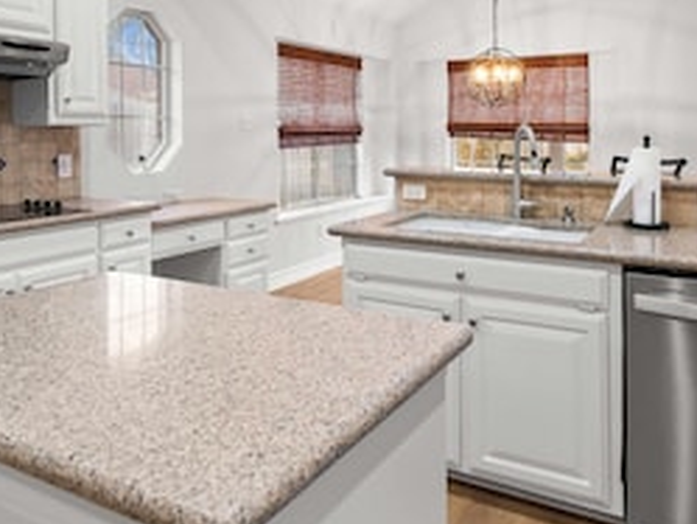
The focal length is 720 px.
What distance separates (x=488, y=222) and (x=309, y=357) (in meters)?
1.95

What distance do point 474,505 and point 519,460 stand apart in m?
0.24

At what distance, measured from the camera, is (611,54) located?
652cm

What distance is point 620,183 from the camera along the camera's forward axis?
106 inches

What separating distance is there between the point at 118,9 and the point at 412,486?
3.83 meters

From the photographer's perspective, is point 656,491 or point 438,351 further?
point 656,491

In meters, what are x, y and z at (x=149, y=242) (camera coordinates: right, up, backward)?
(-1.00, 0.12, -3.60)

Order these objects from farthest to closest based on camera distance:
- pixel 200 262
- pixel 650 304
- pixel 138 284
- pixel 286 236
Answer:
pixel 286 236 → pixel 200 262 → pixel 650 304 → pixel 138 284

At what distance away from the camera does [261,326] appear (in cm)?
135

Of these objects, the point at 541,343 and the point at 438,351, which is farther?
the point at 541,343

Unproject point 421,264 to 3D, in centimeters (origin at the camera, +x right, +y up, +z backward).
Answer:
(25, 0, -251)

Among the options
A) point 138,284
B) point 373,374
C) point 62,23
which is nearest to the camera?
point 373,374

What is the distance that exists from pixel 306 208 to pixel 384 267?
12.1 ft

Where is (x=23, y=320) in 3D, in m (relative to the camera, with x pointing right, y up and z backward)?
(-0.63, -0.11, -1.39)

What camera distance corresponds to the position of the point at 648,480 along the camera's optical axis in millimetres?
2203

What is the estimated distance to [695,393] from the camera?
208cm

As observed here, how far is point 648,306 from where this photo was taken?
210 cm

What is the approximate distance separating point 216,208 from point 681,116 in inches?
173

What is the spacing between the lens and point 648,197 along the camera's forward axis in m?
2.56

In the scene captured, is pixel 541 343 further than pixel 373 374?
Yes

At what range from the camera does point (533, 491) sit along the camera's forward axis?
243 centimetres

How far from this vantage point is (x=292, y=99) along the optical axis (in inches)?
239

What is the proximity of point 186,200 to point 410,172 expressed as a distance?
1.99 meters
